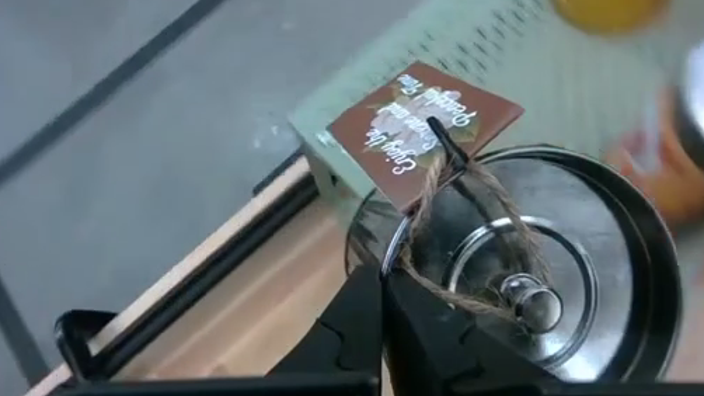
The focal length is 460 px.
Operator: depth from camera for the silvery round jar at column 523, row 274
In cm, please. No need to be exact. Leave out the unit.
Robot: 13
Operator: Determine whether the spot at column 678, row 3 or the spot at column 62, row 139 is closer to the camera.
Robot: spot at column 678, row 3
